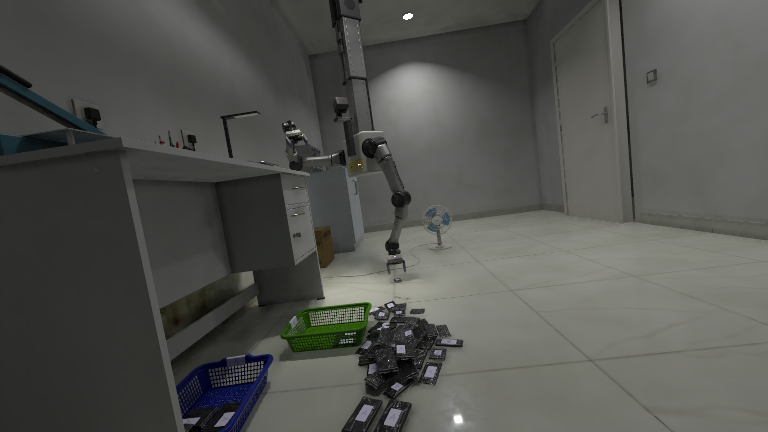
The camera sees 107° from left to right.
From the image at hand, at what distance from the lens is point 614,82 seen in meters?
2.541

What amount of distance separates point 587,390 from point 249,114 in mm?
1812

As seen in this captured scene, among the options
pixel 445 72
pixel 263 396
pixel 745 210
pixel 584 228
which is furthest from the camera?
pixel 445 72

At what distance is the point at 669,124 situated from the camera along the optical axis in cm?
218.0

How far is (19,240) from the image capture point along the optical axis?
1.879 ft

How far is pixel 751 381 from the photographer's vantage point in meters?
0.708

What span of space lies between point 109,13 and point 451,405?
6.003 feet

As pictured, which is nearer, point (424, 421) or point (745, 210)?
point (424, 421)

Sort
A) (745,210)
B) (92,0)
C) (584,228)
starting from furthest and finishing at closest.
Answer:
(584,228)
(745,210)
(92,0)

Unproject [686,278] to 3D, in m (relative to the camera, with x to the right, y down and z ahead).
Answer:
(1.393, 0.288, 1.326)

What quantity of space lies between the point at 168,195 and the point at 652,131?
10.752ft

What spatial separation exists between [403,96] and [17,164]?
4.117m

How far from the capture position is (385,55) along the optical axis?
4158 millimetres

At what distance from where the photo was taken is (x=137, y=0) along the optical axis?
1263mm

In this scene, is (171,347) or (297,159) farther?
(297,159)

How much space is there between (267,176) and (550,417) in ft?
4.253

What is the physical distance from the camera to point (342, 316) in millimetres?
1430

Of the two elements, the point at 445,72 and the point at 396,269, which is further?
the point at 445,72

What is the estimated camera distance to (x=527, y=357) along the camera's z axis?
3.011 feet

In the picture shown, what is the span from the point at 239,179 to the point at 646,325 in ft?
5.564

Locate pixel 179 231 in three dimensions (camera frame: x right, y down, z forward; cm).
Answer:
(-76.4, 5.8, 107.6)

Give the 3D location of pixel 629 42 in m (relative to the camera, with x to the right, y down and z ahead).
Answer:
(2.073, -1.465, 2.431)

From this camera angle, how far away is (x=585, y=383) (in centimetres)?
77.6
